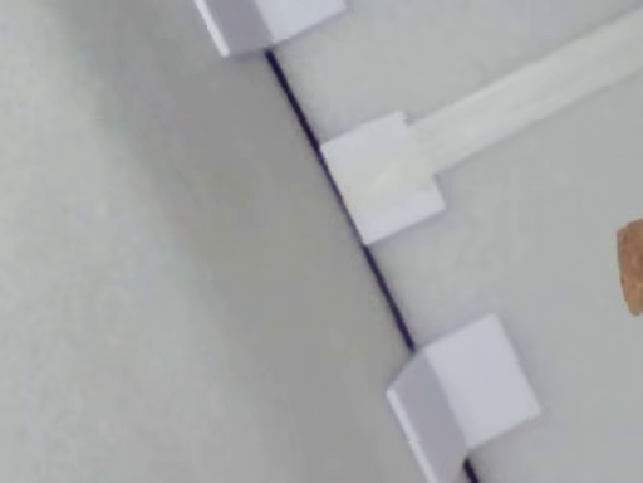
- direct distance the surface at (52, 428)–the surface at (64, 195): 112 millimetres
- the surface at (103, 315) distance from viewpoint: 454 millimetres
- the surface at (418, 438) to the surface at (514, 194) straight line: 169 millimetres
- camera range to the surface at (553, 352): 614 millimetres
